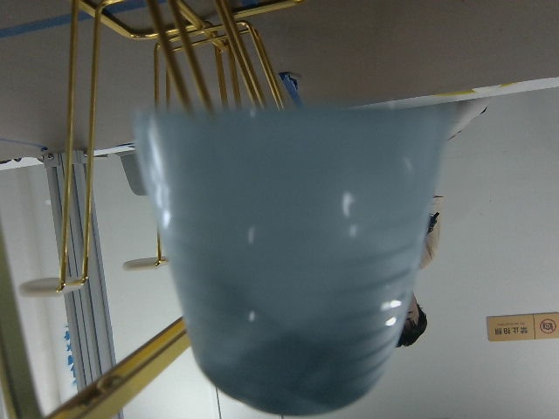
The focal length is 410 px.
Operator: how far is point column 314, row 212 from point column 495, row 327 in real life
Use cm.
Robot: 271.0 cm
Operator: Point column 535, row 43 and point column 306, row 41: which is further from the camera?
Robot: Point column 535, row 43
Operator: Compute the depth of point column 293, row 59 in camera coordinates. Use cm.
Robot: 37.1 cm
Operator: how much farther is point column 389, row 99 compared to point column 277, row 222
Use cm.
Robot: 47.9 cm
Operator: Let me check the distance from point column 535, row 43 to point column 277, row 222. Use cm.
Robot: 43.4 cm
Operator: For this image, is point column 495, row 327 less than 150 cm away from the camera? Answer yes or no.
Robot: No
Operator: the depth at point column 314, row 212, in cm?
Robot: 10.7 cm
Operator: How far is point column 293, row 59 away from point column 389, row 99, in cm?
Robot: 26.1 cm
